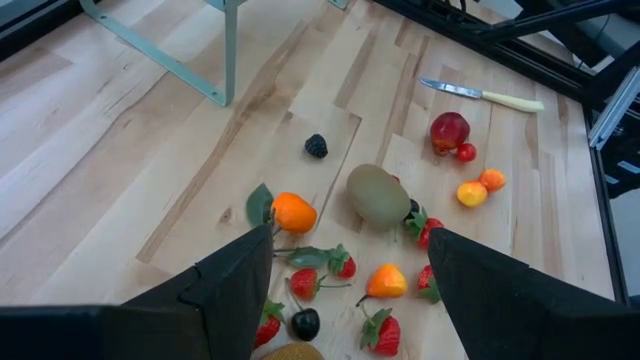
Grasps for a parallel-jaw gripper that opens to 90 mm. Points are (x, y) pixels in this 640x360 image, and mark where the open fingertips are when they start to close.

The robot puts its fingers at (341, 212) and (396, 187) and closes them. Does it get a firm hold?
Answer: Yes

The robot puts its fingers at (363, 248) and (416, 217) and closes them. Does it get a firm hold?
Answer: No

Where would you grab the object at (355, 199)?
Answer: [[339, 173], [393, 239]]

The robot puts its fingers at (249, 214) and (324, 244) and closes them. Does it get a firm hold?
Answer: Yes

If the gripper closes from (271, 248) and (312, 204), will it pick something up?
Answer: Yes

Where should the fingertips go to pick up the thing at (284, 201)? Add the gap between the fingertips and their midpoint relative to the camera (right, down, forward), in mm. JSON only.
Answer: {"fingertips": [[266, 200], [316, 240]], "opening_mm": 62, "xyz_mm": [-30, 36, 312]}

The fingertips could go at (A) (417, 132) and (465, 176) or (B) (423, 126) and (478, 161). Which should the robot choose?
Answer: B

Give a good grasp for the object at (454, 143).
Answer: [[424, 124], [477, 162]]

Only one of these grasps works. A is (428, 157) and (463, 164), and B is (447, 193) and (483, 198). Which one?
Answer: B

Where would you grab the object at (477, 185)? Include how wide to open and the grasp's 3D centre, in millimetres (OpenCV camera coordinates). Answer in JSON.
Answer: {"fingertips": [[451, 181], [480, 214]], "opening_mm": 52, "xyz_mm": [173, 18, 389]}

